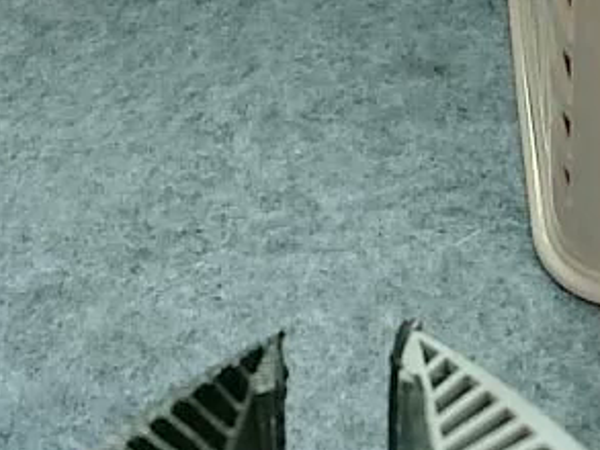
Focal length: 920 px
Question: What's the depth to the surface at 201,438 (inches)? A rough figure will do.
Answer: Close to 4 inches.

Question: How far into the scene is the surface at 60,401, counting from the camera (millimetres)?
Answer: Roughly 207 millimetres from the viewpoint.

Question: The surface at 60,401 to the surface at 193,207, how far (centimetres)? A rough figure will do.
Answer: Looks like 5 centimetres.

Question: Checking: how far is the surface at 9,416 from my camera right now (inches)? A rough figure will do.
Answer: It's roughly 8 inches from the lens.

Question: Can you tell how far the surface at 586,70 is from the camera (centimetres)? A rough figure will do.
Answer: Its depth is about 14 centimetres.

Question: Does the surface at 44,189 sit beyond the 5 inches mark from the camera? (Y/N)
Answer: Y

